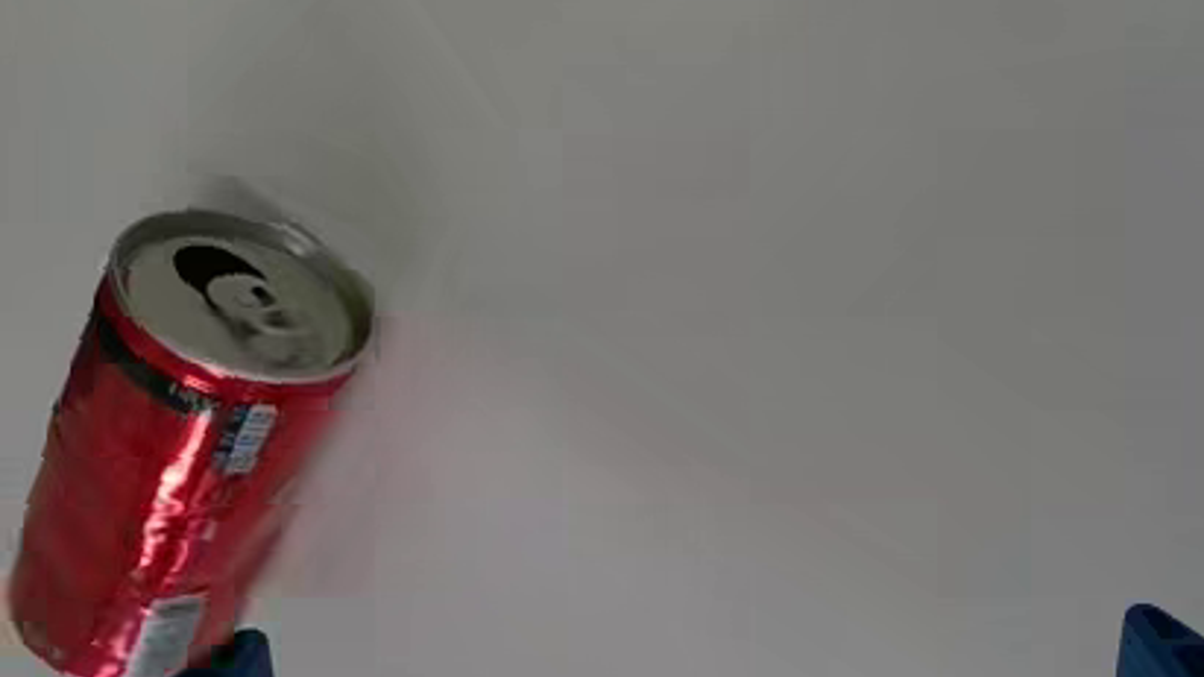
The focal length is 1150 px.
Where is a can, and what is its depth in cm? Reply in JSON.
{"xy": [186, 446], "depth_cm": 21.9}
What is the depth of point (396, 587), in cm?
27.3
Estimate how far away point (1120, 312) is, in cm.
18.7
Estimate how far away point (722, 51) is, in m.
0.20
